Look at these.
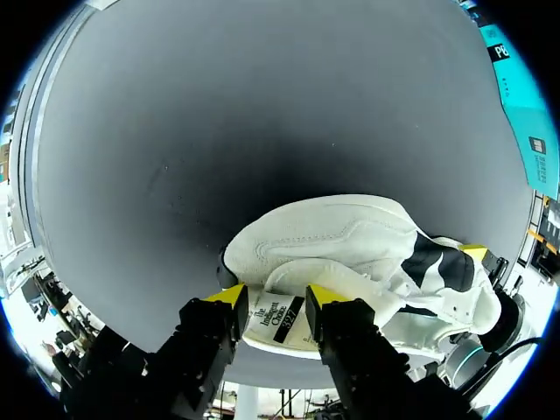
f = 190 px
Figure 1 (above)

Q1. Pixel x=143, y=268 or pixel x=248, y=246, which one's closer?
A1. Pixel x=248, y=246.

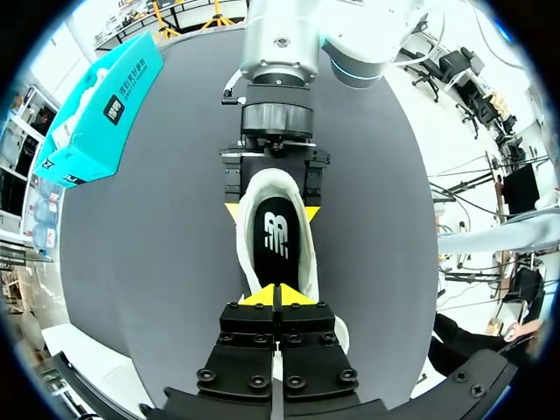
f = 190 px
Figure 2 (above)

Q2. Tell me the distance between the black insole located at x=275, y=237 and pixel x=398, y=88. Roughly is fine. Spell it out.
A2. Two thousand three hundred seventy-seven millimetres.

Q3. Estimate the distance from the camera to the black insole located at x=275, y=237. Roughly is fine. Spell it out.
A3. Two hundred thirty-two millimetres.

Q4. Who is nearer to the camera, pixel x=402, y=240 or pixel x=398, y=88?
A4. Pixel x=402, y=240.

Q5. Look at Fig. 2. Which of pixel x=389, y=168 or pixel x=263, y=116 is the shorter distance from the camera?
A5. Pixel x=263, y=116.

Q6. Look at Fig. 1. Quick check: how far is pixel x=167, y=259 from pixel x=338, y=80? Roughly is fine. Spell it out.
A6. Two hundred twenty-one millimetres.

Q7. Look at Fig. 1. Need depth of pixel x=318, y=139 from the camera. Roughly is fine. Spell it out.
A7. One hundred twenty-four millimetres.

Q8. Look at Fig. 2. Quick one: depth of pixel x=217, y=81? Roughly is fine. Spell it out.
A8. Three hundred thirty-two millimetres.

